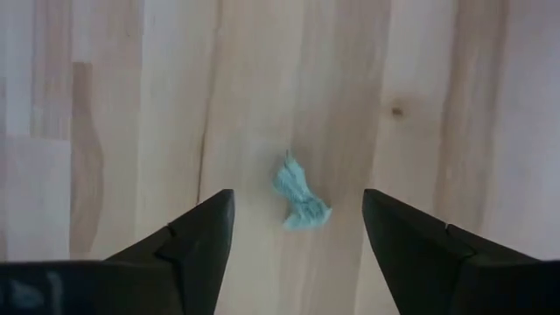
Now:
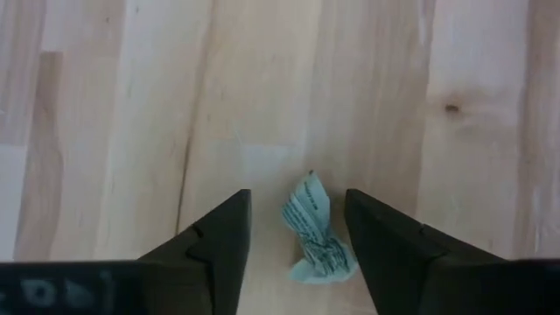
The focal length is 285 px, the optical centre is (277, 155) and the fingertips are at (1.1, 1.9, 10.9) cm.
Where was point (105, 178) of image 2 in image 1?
[138, 166]
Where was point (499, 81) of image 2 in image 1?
[430, 87]
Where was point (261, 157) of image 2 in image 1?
[257, 147]
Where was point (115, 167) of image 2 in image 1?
[145, 157]
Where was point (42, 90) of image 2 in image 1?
[77, 94]
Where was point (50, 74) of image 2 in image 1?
[83, 82]
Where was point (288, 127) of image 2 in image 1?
[277, 125]
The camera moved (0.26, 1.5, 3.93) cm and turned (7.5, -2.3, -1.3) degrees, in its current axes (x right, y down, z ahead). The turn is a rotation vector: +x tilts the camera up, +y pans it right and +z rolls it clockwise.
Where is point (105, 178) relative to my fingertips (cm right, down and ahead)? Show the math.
Same point in image 1: (138, 166)
Lens distortion: small
With the camera's turn undone = (138, 166) rotated by (-7.5, 2.3, 1.3) degrees = (150, 200)
Disparity in x = 150 - 105 = 45 px
Pixels from centre = 150 - 277 = -127 px
Depth = (focal length · move right - pixels from centre · move ahead) / disparity = (285 · 0.26 - (-127) · 3.93) / 45 = (74.1 - (-499.11)) / 45 = 573.21 / 45 = 12.7 cm
Right of the camera = (x - centre x) · depth / focal length = (105 - 277) · 12.7 / 285 = -7.7 cm
Down from the camera = (y - centre y) · depth / focal length = (178 - 155) · 12.7 / 285 = 1.0 cm
From the fingertips = (right, down, depth) - fingertips = (-7.7, 1.0, 12.7) - (1.1, 1.9, 10.9) = (-8.8, -0.9, 1.8) cm
Is that point where the fingertips would close? no
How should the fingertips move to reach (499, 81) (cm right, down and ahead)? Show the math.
Same point in image 1: (430, 87)
Lens distortion: small
With the camera's turn undone = (430, 87) rotated by (-7.5, 2.3, 1.3) degrees = (443, 128)
Disparity in x = 443 - 499 = -56 px
Pixels from centre = 443 - 277 = 166 px
Depth = (focal length · move right - pixels from centre · move ahead) / disparity = (285 · 0.26 - 166 · 3.93) / (-56) = (74.1 - 652.38) / (-56) = -578.28 / (-56) = 10.3 cm
Right of the camera = (x - centre x) · depth / focal length = (499 - 277) · 10.3 / 285 = 8.0 cm
Down from the camera = (y - centre y) · depth / focal length = (81 - 155) · 10.3 / 285 = -2.7 cm
From the fingertips = (right, down, depth) - fingertips = (8.0, -2.7, 10.3) - (1.1, 1.9, 10.9) = (6.9, -4.6, -0.6) cm
Is that point where the fingertips would close? no
